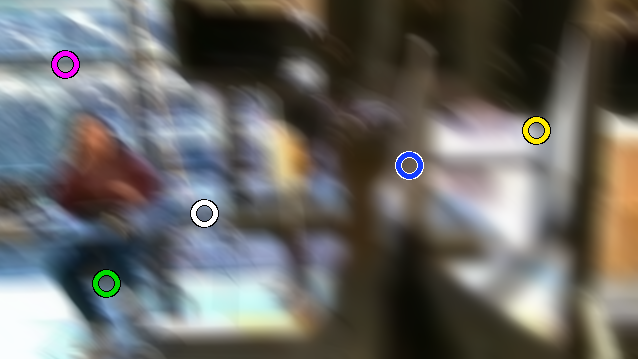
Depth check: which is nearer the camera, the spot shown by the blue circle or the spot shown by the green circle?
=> It's the spot shown by the blue circle.
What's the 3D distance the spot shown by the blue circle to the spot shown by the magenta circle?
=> Best guess: 3.83m.
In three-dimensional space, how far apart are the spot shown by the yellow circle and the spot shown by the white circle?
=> ~2.73m
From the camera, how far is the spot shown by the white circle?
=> The spot shown by the white circle sits about 3.33m away.
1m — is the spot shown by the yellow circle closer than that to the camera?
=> no
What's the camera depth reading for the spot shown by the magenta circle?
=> Looks like 3.32m.
